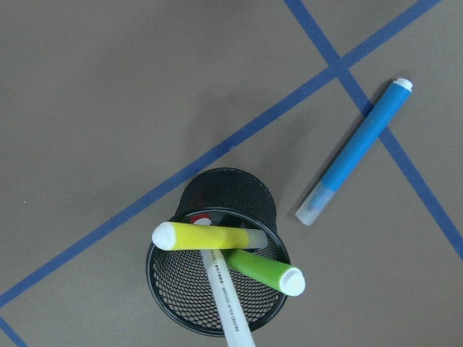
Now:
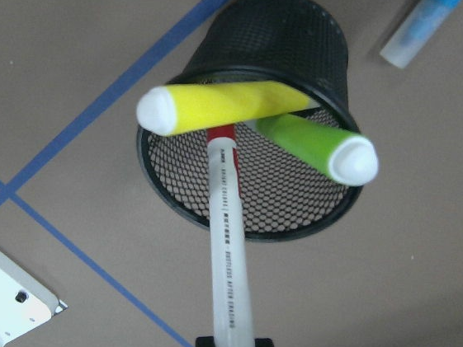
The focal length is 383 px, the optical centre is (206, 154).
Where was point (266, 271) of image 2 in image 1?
out of view
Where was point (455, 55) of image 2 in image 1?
[341, 218]
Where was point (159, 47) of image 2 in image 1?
[145, 199]
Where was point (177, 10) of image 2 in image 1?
[161, 176]
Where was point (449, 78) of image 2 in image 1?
[339, 232]
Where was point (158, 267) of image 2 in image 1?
out of view
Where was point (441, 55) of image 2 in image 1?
[332, 217]
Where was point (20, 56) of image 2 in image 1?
[33, 198]
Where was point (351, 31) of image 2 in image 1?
[277, 199]
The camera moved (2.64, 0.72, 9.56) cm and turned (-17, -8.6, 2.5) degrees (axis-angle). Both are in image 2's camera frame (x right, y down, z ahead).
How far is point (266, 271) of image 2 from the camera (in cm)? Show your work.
In image 1: out of view, so can't triangulate
Depth by eye ≈ 31.6 cm
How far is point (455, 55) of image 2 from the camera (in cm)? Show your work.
In image 1: (341, 218)
Lens distortion: small
Corrected for the turn = (341, 218) rotated by (17, 8.6, -2.5) degrees = (410, 96)
Shift in x = 410 - 455 = -45 px
Pixels from centre = 410 - 206 = 204 px
Depth = (focal length × move right - pixels from centre × move ahead) / shift = (383 × 2.64 - 204 × 9.56) / (-45) = (1011.12 - 1950.24) / (-45) = -939.12 / (-45) = 20.9 cm
